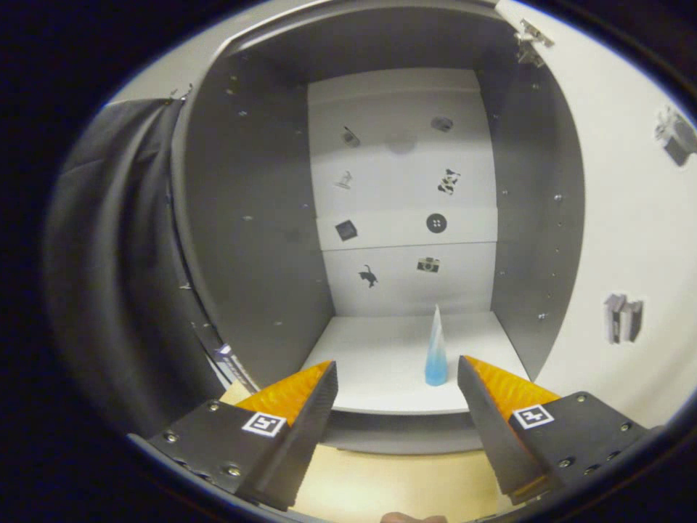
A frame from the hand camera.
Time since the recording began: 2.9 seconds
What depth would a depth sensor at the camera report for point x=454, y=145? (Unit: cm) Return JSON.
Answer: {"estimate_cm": 36.2}
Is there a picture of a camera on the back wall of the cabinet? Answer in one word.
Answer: Yes
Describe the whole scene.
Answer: A gripper with two dark jaws and orange inner parts faces an open grey cabinet with a pale back. Small pictures are scattered over the back, and a pointed object that fades from white to blue stands on the cabinet floor. A dark curtain hangs on the left and a white surface with more pictures is on the right.
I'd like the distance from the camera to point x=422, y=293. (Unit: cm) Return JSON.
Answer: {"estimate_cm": 46.2}
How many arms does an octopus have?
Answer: An octopus has eight arms.
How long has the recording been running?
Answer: The recording has been running for 2.9 seconds.
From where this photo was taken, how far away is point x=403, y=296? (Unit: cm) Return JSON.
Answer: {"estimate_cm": 47.4}
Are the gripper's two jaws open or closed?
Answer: The gripper's jaws are open.
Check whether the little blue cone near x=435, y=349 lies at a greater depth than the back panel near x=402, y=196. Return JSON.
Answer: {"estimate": false}
